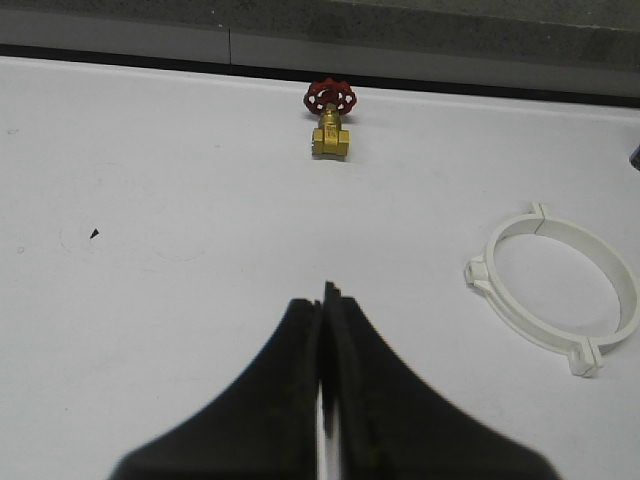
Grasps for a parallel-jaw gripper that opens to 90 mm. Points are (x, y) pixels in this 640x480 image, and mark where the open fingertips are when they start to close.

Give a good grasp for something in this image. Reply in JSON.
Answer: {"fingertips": [[302, 110], [361, 107]]}

